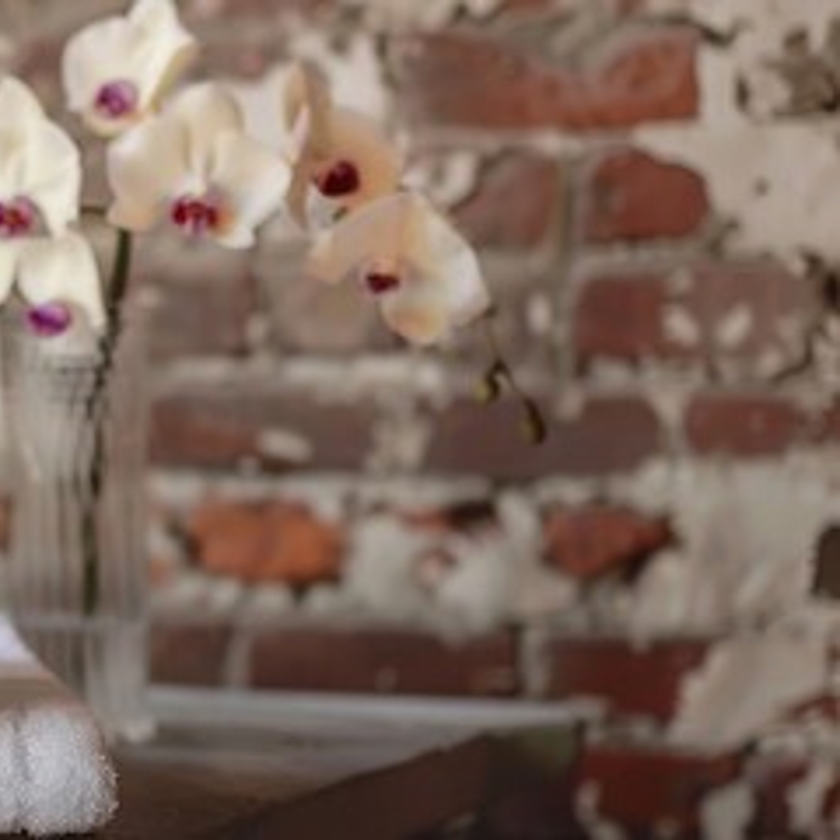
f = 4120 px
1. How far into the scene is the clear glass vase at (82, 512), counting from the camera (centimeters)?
Approximately 218 centimeters.
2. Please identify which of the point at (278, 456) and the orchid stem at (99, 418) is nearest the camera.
The orchid stem at (99, 418).
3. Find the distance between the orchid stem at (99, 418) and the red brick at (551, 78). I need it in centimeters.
Approximately 46 centimeters.
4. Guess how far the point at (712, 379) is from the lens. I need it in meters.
Approximately 2.45 meters.
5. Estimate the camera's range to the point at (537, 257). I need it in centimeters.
Approximately 248 centimeters.
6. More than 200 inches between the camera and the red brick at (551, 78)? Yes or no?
No.
